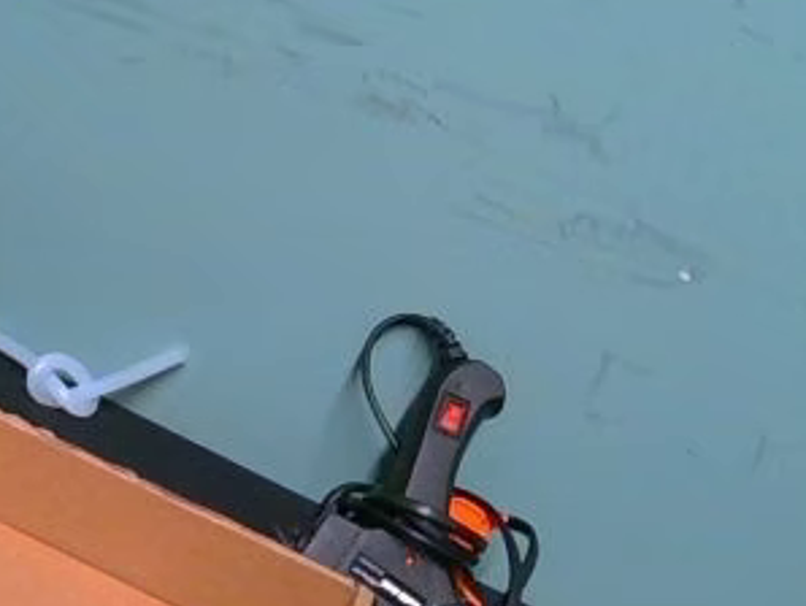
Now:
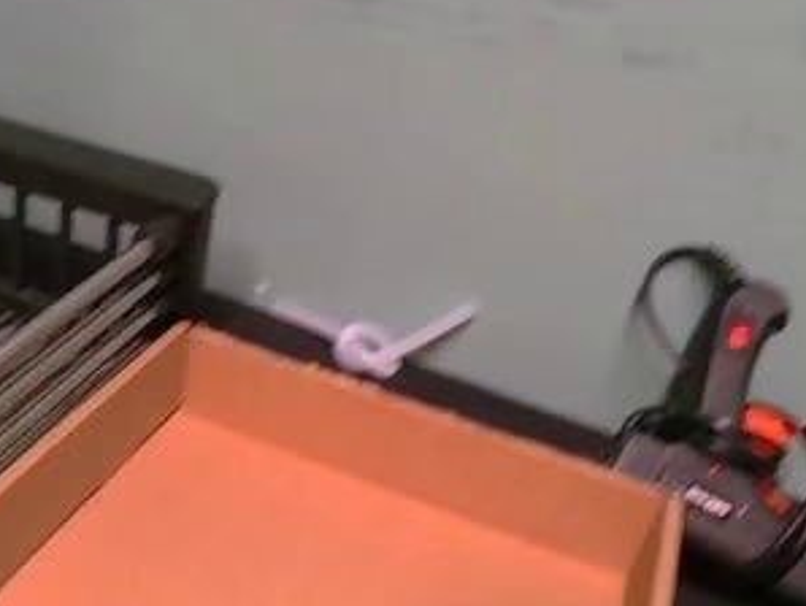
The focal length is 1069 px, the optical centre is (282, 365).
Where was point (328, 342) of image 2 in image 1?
[22, 370]
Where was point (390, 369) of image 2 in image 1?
[87, 409]
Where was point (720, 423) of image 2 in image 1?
[423, 509]
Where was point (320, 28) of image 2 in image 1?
[46, 19]
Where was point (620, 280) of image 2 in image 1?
[340, 342]
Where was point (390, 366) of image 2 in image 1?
[87, 406]
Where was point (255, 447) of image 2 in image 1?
out of view
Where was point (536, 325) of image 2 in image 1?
[249, 381]
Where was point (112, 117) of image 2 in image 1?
out of view
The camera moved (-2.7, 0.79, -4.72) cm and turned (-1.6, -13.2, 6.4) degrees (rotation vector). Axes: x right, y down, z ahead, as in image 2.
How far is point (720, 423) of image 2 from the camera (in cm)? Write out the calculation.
Match in image 1: (423, 509)
Lens distortion: small
Without the rotation = (423, 509) rotated by (1.6, 13.2, -6.4) degrees = (700, 455)
Shift in y = 455 - 423 = 32 px
Pixels from centre = 455 - 365 = 90 px
Depth = (focal length * move down - pixels from centre * move ahead) / shift = (1069 * 0.79 - 90 * (-4.72)) / 32 = (844.51 - (-424.8)) / 32 = 1269.31 / 32 = 39.7 cm
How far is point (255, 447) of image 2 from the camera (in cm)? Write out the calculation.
Match in image 1: out of view, so can't triangulate
Estimated depth ~ 43.4 cm
